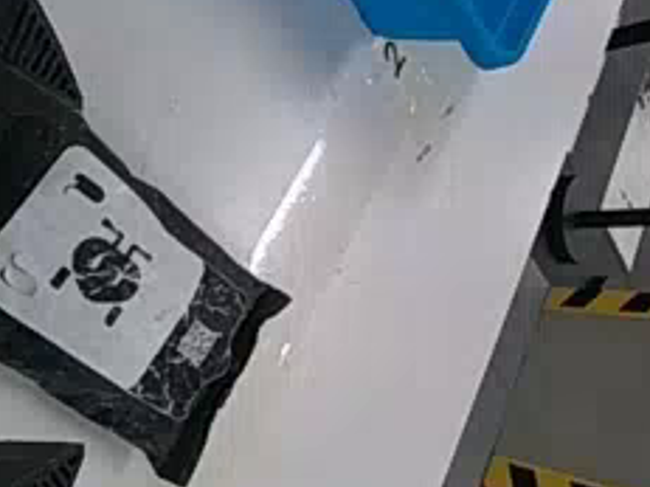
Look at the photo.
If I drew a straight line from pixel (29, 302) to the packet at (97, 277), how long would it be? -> approximately 1 in
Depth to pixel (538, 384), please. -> approximately 74 in
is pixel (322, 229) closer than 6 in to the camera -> no
